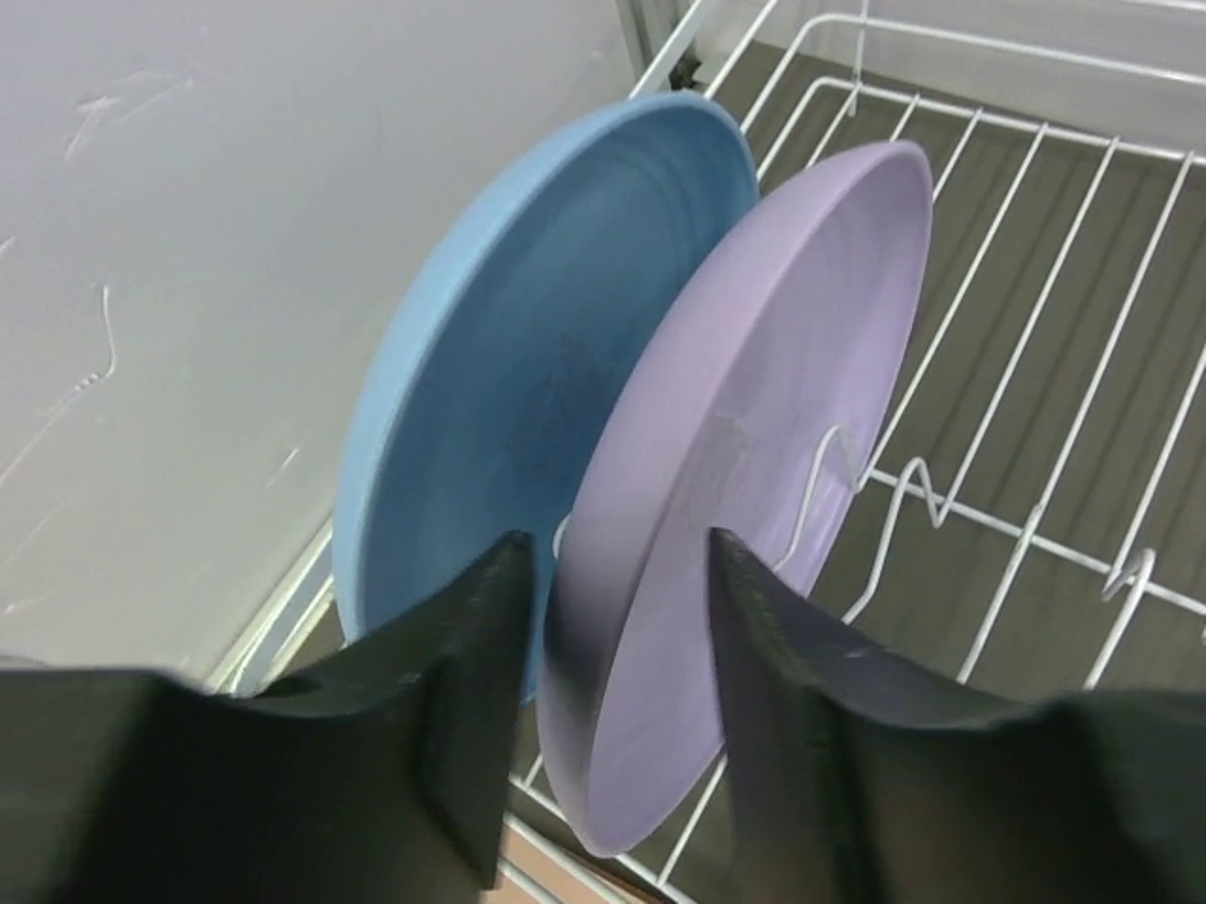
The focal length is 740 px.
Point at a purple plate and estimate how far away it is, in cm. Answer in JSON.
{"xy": [692, 413], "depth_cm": 12.4}
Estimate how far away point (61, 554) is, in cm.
30.8
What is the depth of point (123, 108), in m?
0.252
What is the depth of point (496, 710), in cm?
10.2
